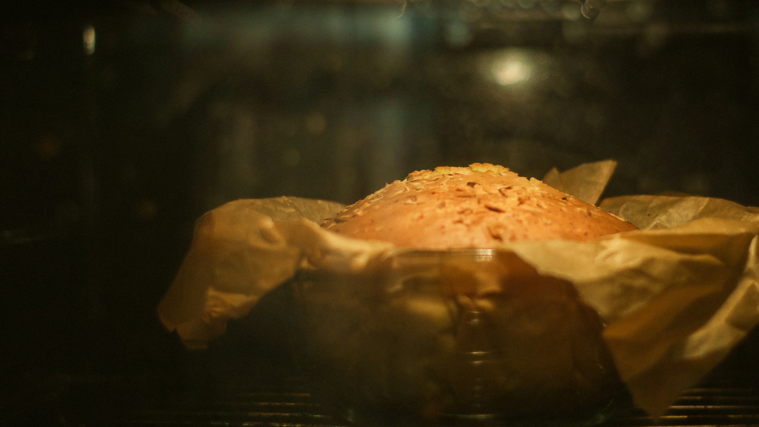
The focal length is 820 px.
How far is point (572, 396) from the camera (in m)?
0.517
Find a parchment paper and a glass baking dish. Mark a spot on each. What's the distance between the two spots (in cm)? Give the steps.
Parchment paper: pixel (618, 278), depth ≈ 47.4 cm
Glass baking dish: pixel (456, 343), depth ≈ 49.2 cm
Gap across the image ≈ 10.1 cm
Depth gap = 49.2 - 47.4 = 1.8 cm
Straight-line distance = sqrt(gap across the image^2 + depth gap^2) = sqrt(10.1^2 + 1.8^2) = 10.3 cm
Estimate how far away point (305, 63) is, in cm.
67.8
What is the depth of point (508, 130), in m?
0.705
